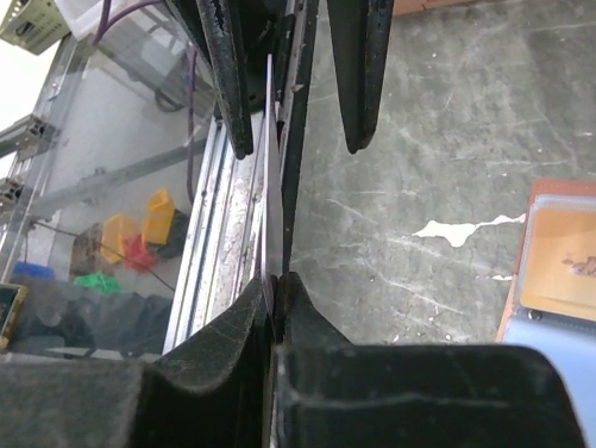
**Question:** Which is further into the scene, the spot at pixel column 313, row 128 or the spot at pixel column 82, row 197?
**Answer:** the spot at pixel column 82, row 197

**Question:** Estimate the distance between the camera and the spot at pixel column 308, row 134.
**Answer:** 0.411m

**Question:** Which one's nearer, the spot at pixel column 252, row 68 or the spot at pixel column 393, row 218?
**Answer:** the spot at pixel column 393, row 218

